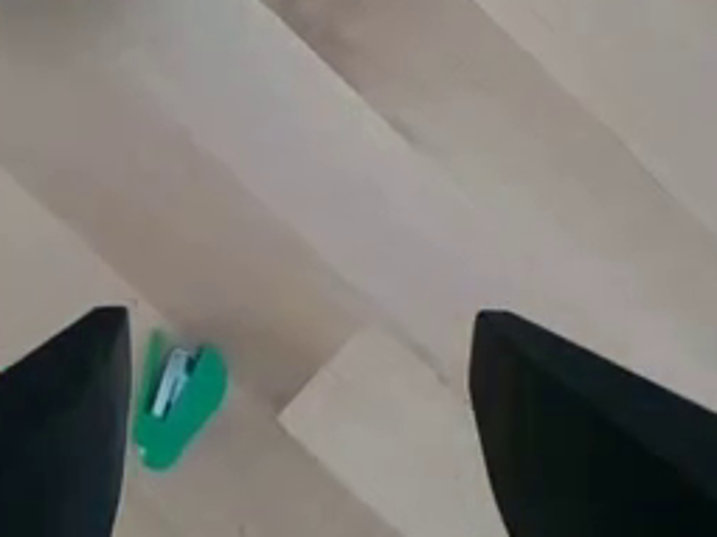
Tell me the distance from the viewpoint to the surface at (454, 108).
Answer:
29.7 cm
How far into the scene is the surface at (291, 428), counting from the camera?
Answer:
29.3 cm
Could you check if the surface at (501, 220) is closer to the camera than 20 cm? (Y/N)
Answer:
N
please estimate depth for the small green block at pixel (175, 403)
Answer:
27.0 cm
